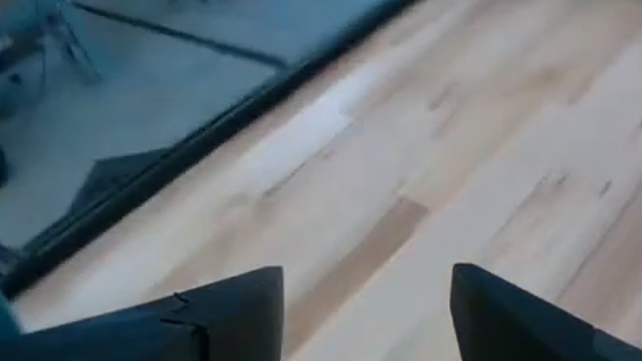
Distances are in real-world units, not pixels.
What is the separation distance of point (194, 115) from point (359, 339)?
211.7 cm

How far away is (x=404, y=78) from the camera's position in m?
0.502

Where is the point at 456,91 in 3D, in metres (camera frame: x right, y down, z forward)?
(0.121, -0.079, 0.463)

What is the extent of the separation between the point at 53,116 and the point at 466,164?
110.78 inches

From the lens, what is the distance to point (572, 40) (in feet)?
1.555

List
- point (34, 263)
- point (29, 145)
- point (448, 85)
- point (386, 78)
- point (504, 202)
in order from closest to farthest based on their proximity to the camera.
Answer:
point (504, 202) → point (34, 263) → point (448, 85) → point (386, 78) → point (29, 145)

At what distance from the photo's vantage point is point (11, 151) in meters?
2.548

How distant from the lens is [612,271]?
291mm

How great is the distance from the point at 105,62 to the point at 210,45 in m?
0.730

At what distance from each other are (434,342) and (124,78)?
287.4 cm

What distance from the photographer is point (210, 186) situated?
1.507 feet

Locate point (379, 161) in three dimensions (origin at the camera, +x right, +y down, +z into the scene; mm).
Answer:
(47, -15, 420)

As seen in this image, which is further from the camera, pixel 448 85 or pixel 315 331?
pixel 448 85

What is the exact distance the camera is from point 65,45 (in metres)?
3.034

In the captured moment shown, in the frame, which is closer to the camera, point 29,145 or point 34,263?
point 34,263

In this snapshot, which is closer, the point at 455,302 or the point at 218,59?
the point at 455,302

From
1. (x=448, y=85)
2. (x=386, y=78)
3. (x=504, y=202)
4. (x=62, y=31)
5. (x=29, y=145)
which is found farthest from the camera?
(x=62, y=31)

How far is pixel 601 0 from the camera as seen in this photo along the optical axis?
51.3cm

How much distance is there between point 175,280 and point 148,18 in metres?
3.501

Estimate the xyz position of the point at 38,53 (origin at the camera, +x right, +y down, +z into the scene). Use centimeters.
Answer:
(-162.1, -72.9, 296.1)

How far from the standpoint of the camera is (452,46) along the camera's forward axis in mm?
522

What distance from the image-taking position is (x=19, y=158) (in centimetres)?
248.1

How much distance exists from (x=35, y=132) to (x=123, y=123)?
57.4 centimetres
